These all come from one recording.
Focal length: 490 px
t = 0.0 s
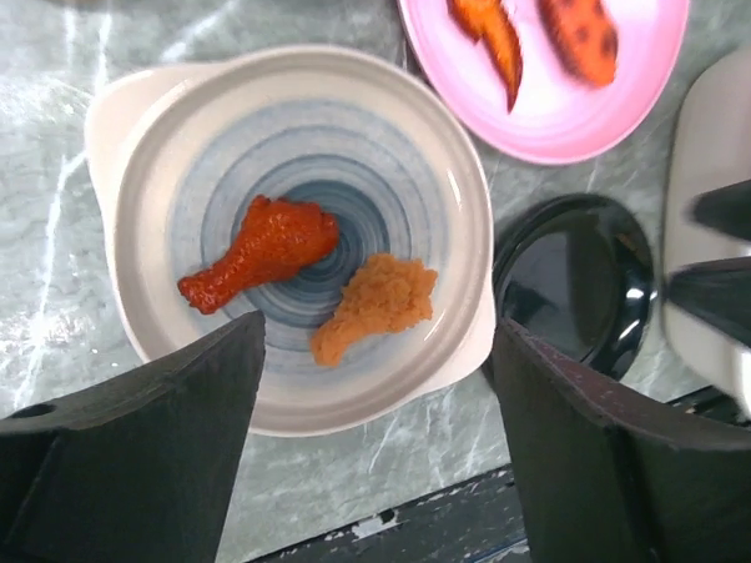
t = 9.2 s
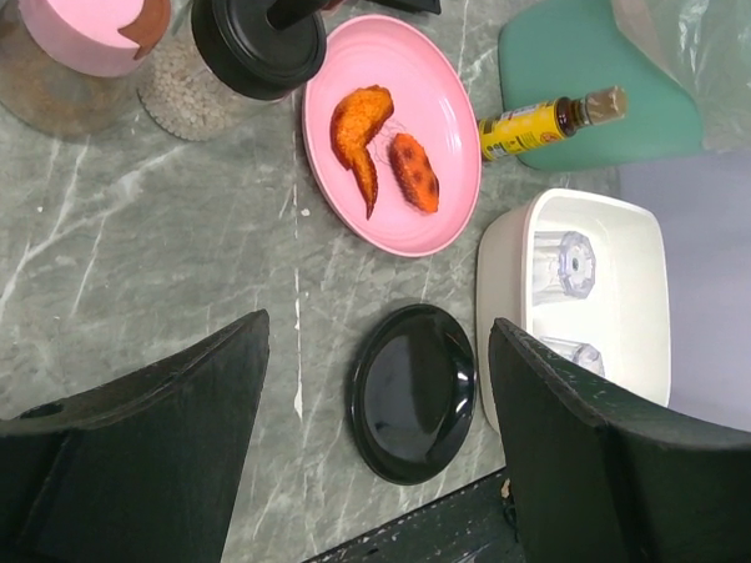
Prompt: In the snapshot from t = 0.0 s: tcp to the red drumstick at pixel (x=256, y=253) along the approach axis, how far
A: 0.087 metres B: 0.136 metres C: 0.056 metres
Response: C: 0.056 metres

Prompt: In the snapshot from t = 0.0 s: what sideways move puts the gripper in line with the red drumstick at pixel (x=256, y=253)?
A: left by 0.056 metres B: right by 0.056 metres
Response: A: left by 0.056 metres

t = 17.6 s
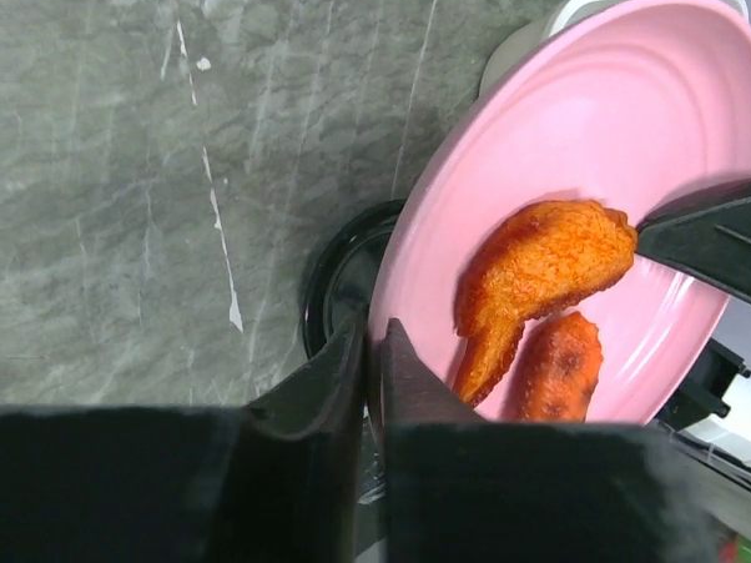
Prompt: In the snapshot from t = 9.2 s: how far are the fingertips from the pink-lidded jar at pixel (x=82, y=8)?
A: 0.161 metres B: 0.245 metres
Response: A: 0.161 metres

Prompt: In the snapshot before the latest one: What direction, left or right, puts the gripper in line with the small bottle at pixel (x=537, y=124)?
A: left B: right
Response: B: right

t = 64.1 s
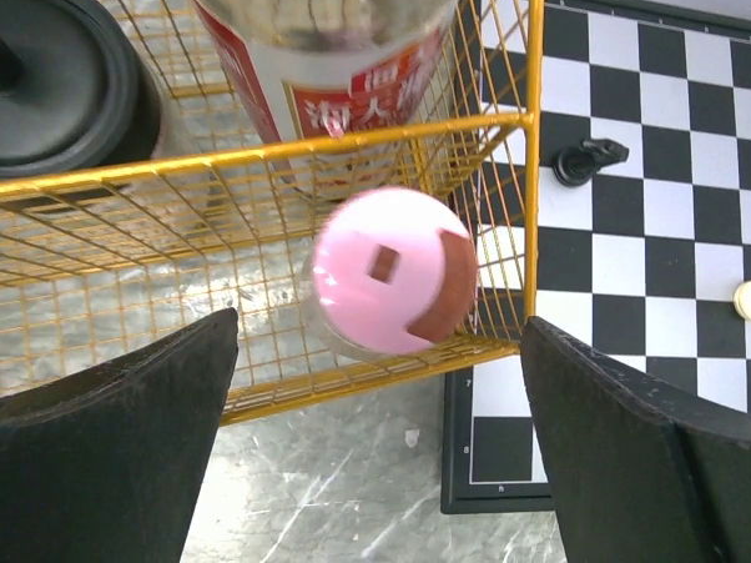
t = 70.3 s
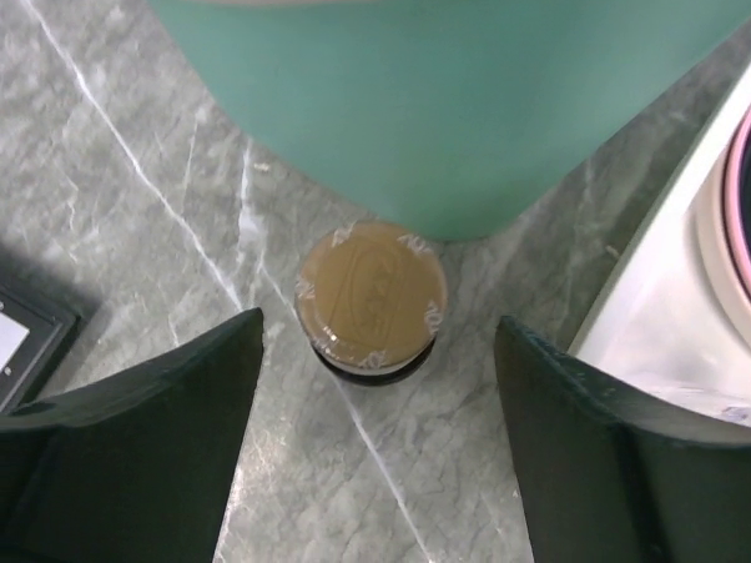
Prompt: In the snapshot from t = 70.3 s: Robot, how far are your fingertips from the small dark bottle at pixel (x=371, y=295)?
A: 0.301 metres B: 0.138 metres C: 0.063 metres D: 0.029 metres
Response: C: 0.063 metres

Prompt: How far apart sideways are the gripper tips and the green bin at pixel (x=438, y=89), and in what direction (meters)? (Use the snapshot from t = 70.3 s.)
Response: Right by 0.015 metres.

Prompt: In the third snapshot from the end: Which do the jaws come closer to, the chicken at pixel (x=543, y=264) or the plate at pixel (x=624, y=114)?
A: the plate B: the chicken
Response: B: the chicken

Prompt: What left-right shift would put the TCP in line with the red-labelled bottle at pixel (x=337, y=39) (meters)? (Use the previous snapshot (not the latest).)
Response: Left by 0.007 metres.

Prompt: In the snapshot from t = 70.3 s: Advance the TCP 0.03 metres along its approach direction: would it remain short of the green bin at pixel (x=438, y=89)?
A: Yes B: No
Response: B: No

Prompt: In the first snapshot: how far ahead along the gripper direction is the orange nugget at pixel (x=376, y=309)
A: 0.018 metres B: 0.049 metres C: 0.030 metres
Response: B: 0.049 metres

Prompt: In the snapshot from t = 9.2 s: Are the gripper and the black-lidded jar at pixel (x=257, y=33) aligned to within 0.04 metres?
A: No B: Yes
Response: A: No

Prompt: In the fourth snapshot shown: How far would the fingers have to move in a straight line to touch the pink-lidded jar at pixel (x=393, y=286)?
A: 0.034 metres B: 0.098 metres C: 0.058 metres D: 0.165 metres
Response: A: 0.034 metres

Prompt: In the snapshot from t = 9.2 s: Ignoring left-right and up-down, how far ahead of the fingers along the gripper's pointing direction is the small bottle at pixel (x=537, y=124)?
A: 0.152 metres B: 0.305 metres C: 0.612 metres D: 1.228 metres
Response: B: 0.305 metres

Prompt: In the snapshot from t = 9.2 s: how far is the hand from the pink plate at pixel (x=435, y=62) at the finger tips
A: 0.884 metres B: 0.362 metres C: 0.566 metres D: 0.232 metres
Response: B: 0.362 metres

